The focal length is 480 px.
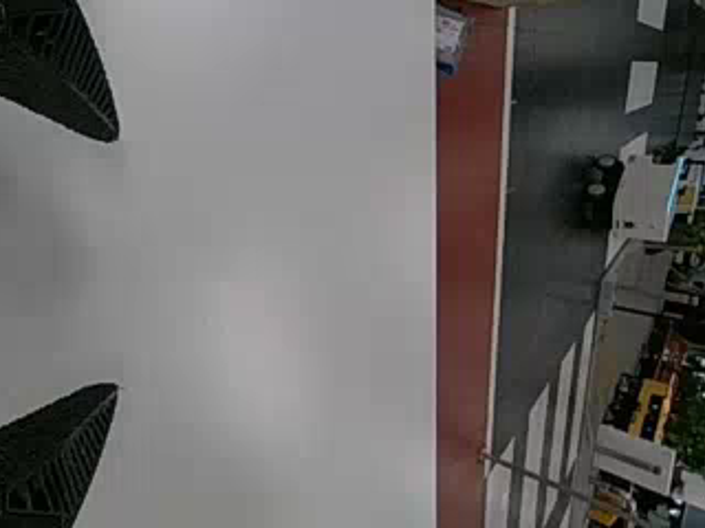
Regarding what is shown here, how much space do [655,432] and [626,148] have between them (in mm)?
4157

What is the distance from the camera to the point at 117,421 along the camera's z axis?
0.745ft

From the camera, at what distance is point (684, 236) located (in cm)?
757.6

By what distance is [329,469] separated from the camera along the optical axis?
39.4 cm

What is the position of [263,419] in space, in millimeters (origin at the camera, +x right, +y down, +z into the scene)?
(-60, 105, 317)

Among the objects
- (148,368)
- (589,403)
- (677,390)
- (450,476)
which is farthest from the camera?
(677,390)

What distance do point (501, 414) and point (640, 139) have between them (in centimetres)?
473.0

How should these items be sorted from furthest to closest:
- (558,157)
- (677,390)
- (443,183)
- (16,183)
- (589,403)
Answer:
(677,390), (589,403), (558,157), (443,183), (16,183)

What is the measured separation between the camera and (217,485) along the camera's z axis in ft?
0.959

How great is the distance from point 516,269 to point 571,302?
5.808ft

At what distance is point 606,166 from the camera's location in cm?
456.4

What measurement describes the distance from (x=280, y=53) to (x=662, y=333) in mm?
12017

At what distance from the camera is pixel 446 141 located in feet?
7.306

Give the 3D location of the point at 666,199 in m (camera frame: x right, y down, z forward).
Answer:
(2.583, -0.539, 4.170)

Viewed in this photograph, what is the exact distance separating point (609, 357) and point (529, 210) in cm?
446.9

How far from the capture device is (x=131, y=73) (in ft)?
0.677

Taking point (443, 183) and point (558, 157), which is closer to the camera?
point (443, 183)

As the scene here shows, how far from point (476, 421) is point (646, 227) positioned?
2395 millimetres

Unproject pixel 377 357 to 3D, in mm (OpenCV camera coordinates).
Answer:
(21, 83, 426)

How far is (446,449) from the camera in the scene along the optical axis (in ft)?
9.341

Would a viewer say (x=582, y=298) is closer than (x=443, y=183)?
No

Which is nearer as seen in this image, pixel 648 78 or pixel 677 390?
pixel 648 78

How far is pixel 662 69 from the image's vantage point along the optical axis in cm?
678.1
